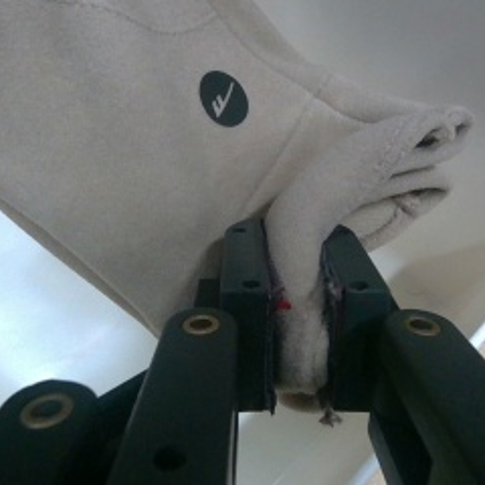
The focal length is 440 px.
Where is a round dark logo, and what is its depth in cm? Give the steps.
Pixel: (221, 91)
Edge pixels: (211, 73), (236, 124)
Span in pixels = √((236 − 211)² + (124 − 73)²) = 57 px
True span ≈ 1.8 cm
Depth = focal length × true span ÷ span in pixels = 440 × 1.8 ÷ 57 = 13.9 cm
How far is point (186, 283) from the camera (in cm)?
13.3
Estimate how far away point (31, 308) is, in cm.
20.5
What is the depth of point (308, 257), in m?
0.09
